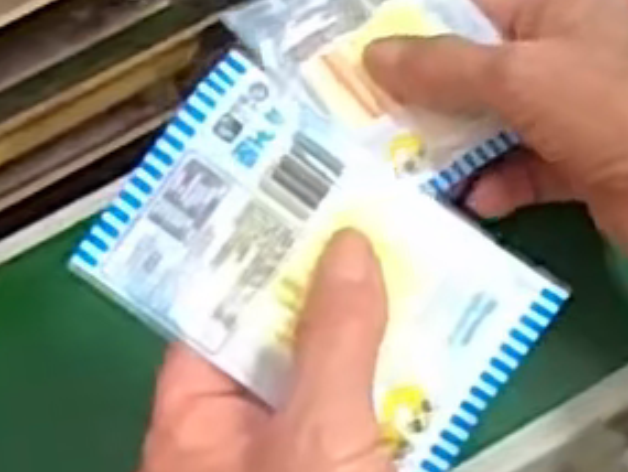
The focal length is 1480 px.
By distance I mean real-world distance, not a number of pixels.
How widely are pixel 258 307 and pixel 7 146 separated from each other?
15.1 cm

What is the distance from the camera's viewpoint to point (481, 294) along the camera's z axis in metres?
0.366

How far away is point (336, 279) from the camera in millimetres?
348

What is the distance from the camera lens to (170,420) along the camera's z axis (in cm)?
35.0

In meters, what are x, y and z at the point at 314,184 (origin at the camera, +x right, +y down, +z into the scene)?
(0.000, -0.013, 0.363)

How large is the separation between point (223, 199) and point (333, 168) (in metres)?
0.028

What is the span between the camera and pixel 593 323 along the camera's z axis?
0.467 meters

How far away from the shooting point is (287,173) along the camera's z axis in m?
0.362

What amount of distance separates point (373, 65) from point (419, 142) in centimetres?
2.9

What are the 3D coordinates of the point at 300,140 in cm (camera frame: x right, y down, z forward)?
(-0.3, -2.4, 36.4)

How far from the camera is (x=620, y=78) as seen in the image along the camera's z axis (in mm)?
392

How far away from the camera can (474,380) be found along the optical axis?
1.191 ft

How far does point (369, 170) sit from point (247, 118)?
3.3 centimetres

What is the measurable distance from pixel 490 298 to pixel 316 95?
0.114 m

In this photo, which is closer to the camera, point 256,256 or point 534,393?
point 256,256

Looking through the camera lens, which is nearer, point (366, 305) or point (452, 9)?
point (366, 305)

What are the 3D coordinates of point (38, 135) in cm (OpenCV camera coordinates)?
(-8.8, -3.2, 47.8)

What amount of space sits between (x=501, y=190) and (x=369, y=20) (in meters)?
0.068

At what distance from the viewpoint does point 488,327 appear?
36.6 centimetres

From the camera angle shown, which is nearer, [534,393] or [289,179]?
[289,179]

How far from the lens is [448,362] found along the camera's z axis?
1.193 ft
